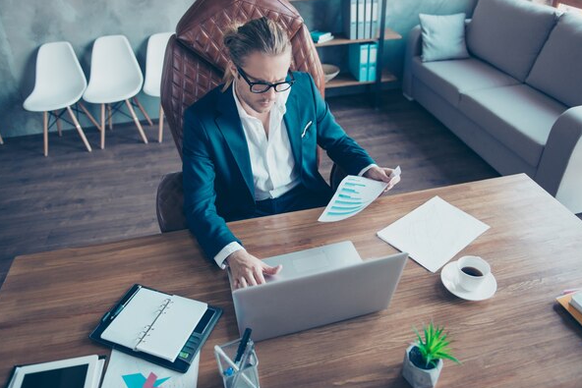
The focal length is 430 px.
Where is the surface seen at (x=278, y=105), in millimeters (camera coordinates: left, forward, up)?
(42, 1437, 299)

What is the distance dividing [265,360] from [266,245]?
1.13 feet

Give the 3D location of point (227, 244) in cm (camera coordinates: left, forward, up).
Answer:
(17, 111, -13)

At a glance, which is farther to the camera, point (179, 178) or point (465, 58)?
point (465, 58)

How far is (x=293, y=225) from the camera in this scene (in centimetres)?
125

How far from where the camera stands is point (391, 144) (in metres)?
3.20

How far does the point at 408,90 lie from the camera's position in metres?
3.83

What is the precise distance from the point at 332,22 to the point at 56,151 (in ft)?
8.25

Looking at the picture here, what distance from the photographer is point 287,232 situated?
122cm

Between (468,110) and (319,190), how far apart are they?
1.78 meters

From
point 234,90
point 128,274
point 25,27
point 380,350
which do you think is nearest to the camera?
point 380,350

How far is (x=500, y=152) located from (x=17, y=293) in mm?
2625

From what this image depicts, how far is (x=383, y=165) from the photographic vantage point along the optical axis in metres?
2.95

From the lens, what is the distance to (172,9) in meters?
3.35

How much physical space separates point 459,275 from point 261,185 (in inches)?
29.0

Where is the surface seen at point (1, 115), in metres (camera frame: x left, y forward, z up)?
(2.37, 3.46, 0.65)

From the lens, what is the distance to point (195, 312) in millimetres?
993

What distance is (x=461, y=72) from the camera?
10.6 ft

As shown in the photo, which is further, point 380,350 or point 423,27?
point 423,27

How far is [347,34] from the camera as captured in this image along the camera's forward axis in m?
3.50

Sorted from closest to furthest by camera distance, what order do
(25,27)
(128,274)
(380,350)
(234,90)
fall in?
(380,350)
(128,274)
(234,90)
(25,27)

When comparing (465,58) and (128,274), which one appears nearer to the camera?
(128,274)

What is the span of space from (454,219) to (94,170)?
105 inches
